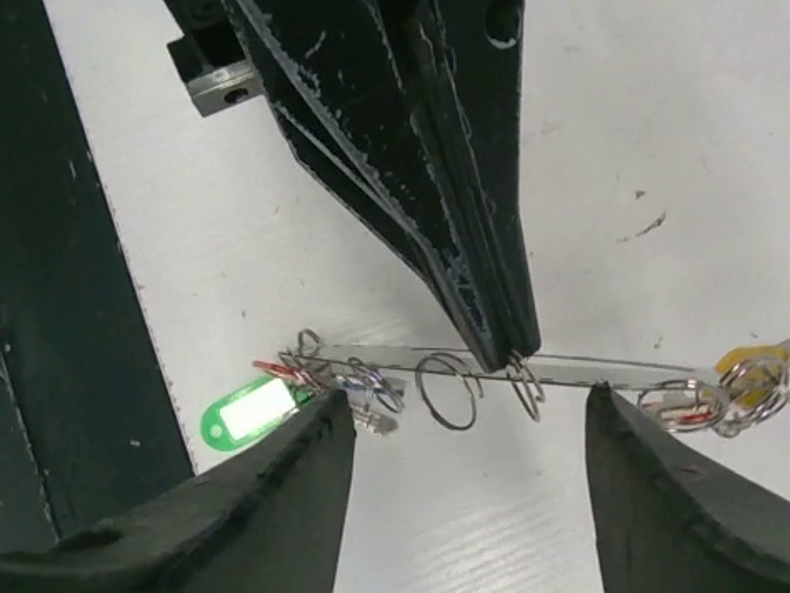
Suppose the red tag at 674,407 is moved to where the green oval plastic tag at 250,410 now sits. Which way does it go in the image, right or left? left
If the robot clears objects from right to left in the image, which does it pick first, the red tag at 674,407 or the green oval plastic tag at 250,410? the red tag
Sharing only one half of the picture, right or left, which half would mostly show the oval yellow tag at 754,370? right
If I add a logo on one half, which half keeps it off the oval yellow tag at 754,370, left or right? left
